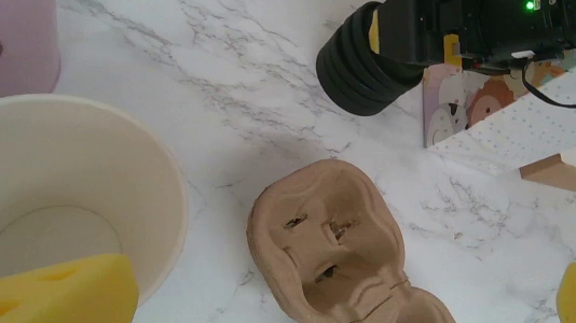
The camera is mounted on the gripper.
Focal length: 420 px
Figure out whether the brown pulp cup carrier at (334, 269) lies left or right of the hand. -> left
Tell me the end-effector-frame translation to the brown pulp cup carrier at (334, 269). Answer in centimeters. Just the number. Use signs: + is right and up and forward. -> [-1.1, -16.9, 16.9]
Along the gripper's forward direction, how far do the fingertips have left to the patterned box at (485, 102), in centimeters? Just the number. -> 31.1
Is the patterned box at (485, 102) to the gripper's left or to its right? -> right
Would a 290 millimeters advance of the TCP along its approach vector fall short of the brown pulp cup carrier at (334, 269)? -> No
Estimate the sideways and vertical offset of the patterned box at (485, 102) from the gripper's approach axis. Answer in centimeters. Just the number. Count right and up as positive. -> [13.1, -8.9]
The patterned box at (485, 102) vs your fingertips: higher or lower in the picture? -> Higher
